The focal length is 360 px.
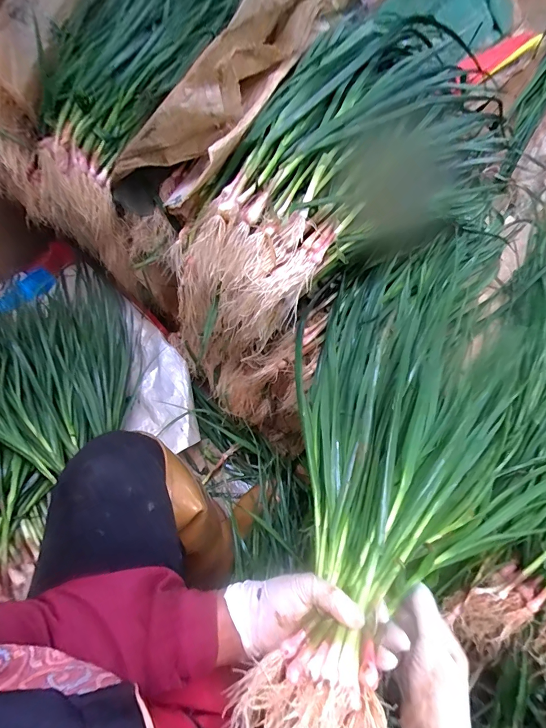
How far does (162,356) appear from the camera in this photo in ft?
2.812

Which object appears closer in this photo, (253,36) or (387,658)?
(387,658)

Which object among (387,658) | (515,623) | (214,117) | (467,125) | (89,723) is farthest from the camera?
(467,125)

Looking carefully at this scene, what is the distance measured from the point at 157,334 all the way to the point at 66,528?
0.591 meters

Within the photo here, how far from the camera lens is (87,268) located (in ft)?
3.144

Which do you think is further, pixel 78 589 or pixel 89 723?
pixel 78 589

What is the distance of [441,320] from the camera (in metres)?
0.587

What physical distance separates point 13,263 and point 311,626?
1.321 m

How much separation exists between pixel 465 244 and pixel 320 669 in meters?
0.645

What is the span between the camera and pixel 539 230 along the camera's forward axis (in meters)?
0.699

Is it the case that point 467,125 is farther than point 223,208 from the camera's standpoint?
Yes

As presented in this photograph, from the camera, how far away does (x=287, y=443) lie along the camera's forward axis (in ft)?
2.275

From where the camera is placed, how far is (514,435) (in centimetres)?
51.5

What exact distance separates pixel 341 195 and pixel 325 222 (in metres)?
0.055

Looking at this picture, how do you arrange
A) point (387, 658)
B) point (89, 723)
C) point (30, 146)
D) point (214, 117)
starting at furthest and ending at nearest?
point (30, 146) > point (214, 117) > point (387, 658) > point (89, 723)

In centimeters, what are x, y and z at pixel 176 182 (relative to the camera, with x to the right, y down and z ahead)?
(-17.1, -31.9, 64.3)

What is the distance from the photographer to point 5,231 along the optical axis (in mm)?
1033

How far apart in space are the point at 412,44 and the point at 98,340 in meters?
0.894

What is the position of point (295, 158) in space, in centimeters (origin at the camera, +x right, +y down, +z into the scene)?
(3.0, -27.7, 49.6)

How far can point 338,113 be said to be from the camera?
20.55 inches

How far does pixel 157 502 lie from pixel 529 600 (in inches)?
19.21

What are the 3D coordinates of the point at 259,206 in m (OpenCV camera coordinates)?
(-0.019, -0.208, 0.485)

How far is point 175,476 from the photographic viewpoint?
405 millimetres
